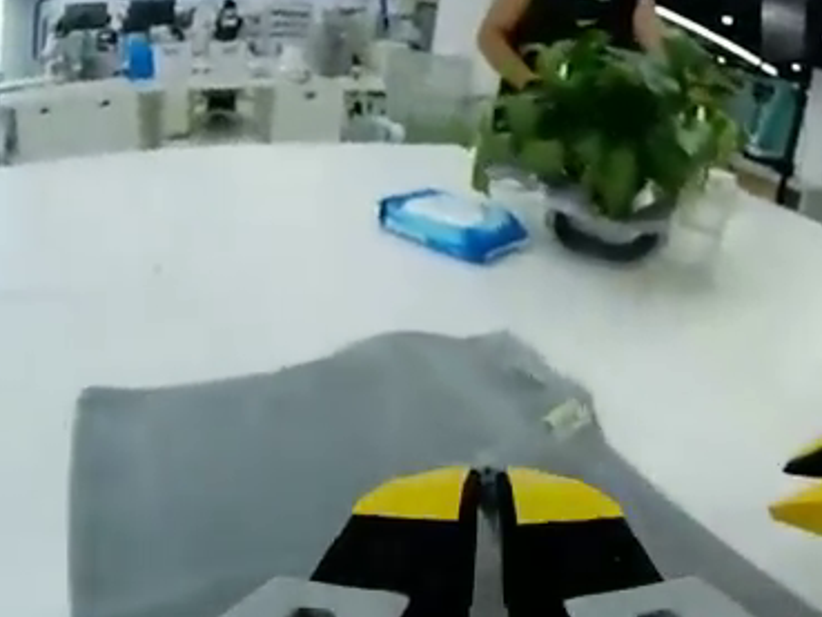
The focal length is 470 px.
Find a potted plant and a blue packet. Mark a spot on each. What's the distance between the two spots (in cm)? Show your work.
Potted plant: pixel (620, 132), depth ≈ 51.6 cm
Blue packet: pixel (471, 230), depth ≈ 54.3 cm
Gap across the image ≈ 20.7 cm
Depth gap = 54.3 − 51.6 = 2.7 cm
Distance = √(gap across the image² + depth gap²) = √(20.7² + 2.7²) = 20.9 cm
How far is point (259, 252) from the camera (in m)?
0.48
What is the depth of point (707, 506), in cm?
25.2
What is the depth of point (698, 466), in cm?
28.6
